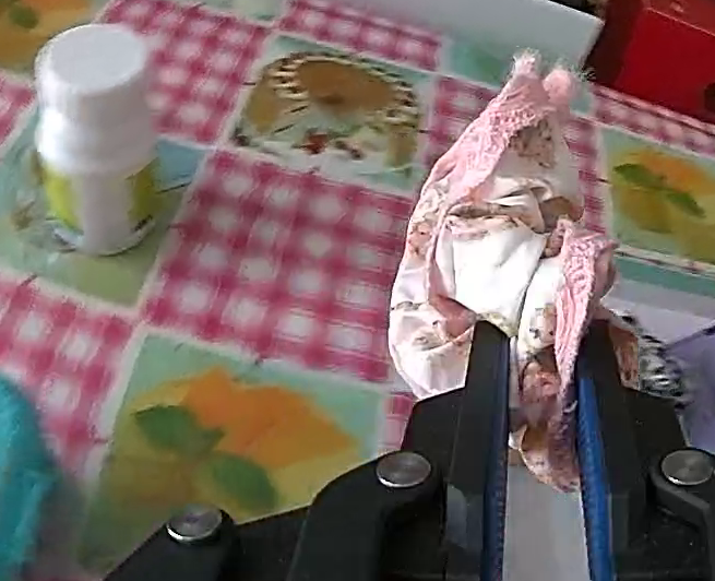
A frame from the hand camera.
Based on this photo, what's the distance between the floppy pink cloth at x=495, y=250 and pixel x=643, y=487? I need it in inches. Answer: 2.1
Is pixel x=522, y=213 less than 8.9 in away from where the picture was taken? (yes/no) Answer: Yes
Compared with the floppy pink cloth at x=495, y=250, is pixel x=254, y=62 farther from the camera? (yes/no) Answer: Yes
Tell me the distance between the camera and pixel x=643, y=487. I need it in inches. Answer: 3.0
How much distance lies between pixel x=603, y=143 and pixel x=254, y=62, point to point? I need it in inches. Answer: 10.1
what depth is pixel x=691, y=209 at
I need it in inches. Answer: 17.0
